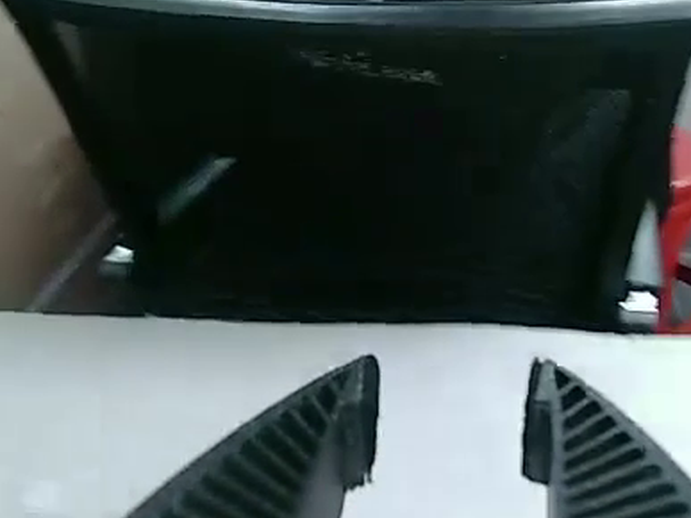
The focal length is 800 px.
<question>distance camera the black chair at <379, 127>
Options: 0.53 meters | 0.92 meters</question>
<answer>0.53 meters</answer>
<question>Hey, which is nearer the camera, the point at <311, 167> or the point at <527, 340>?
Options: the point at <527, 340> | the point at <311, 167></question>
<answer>the point at <527, 340></answer>
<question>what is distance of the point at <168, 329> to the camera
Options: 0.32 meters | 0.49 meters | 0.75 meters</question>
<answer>0.49 meters</answer>
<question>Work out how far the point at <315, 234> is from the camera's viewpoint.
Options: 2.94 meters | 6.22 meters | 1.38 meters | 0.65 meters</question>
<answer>0.65 meters</answer>
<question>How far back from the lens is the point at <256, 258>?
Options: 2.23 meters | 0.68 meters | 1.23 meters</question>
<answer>0.68 meters</answer>
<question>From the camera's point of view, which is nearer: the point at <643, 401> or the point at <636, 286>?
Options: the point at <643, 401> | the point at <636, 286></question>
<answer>the point at <643, 401></answer>
